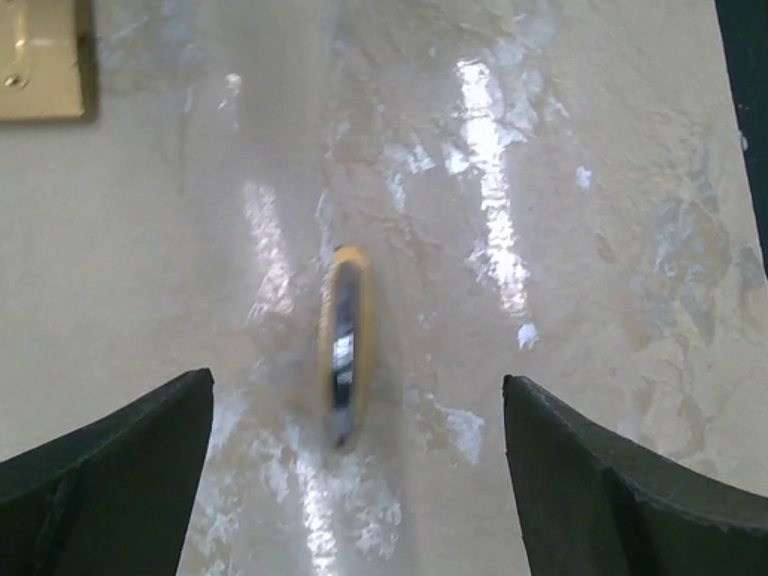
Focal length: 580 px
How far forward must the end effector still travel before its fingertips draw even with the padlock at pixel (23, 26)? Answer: 14.0 cm more.
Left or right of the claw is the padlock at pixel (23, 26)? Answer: Pretty sure it's left.
